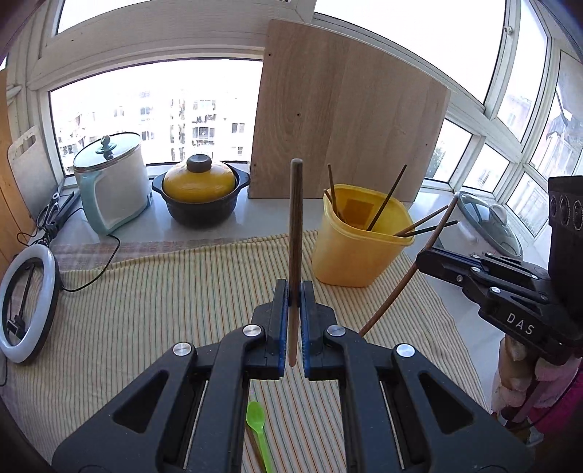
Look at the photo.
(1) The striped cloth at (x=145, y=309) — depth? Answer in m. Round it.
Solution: 0.27 m
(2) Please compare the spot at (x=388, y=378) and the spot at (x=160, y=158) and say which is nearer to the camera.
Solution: the spot at (x=388, y=378)
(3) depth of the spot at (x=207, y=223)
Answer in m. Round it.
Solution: 0.40 m
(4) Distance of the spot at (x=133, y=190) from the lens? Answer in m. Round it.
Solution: 0.35 m
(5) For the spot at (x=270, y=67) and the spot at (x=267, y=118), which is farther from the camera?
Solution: the spot at (x=267, y=118)
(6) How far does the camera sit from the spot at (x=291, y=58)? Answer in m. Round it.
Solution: 0.32 m
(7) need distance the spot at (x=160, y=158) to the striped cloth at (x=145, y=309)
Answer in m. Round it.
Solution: 0.40 m
